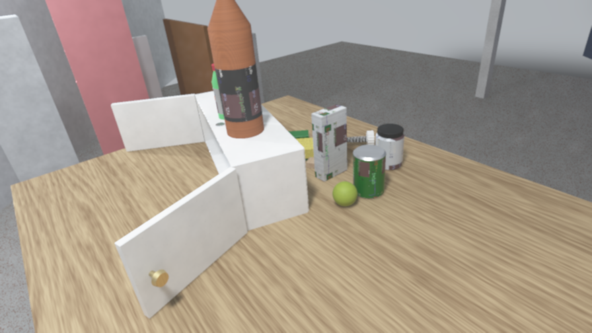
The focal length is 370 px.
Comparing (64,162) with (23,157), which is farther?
(64,162)

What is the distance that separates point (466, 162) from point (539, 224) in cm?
26.5

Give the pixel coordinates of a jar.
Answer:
[391,144]

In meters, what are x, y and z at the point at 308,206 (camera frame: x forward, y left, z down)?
(0.834, -0.028, 0.091)

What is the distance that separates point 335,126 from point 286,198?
0.228 meters

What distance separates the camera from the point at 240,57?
74.1 cm

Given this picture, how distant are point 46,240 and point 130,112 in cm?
45.5

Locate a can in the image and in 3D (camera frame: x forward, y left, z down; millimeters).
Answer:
(369, 171), at (822, -165, 11)

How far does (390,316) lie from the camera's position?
1.917ft

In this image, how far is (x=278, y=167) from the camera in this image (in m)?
0.755

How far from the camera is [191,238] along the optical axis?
0.653 meters

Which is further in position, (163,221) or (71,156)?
(71,156)

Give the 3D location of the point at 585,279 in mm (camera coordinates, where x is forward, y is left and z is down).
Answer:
(618, -486, 189)

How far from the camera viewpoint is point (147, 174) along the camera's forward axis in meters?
1.051

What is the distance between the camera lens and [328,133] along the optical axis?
0.890 m

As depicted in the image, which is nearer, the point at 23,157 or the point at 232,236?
the point at 232,236

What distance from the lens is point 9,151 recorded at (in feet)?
5.866

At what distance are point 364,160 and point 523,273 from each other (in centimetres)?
36.0

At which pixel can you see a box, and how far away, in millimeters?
(330,141), 904 millimeters

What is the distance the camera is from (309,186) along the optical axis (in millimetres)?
931

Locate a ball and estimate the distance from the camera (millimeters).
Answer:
(345, 193), 813 millimeters
